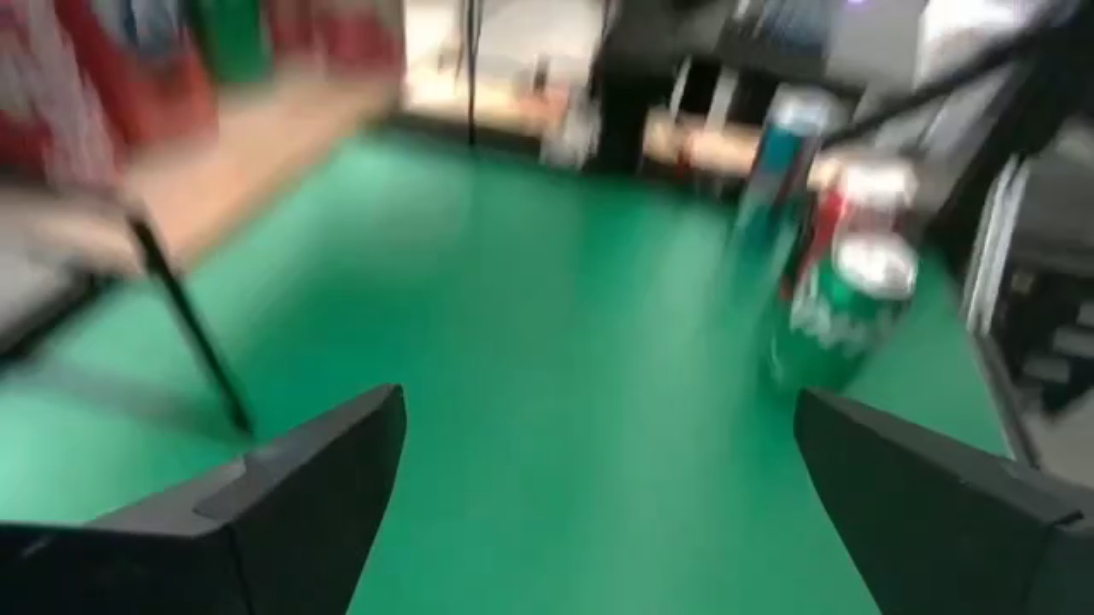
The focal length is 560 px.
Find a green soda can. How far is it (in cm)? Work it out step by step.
Location: (857, 287)
Opposite edges: (799, 286), (882, 339)
Size in pixels = √((882 - 799)² + (339 - 286)²) = 98 px
Actual size ≈ 6.1 cm
Depth = focal length · actual size / size in pixels = 560 · 6.1 / 98 = 34.9 cm
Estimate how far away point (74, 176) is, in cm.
28.0
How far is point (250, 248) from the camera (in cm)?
50.7
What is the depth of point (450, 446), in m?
0.375
